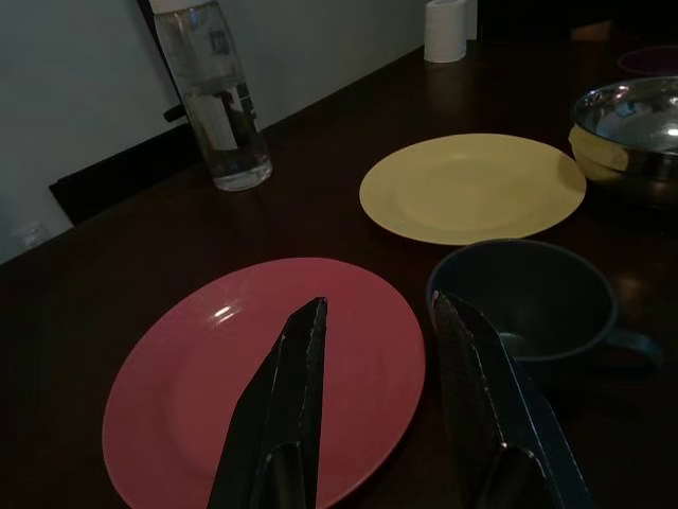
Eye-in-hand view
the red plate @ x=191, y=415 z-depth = 261 millimetres
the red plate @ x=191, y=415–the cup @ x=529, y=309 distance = 218 millimetres
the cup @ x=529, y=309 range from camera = 261 millimetres
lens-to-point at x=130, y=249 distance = 436 millimetres
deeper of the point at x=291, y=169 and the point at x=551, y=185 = the point at x=291, y=169
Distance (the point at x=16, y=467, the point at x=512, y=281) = 320 millimetres
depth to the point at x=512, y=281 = 260 millimetres
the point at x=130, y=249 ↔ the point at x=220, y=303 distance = 172 millimetres
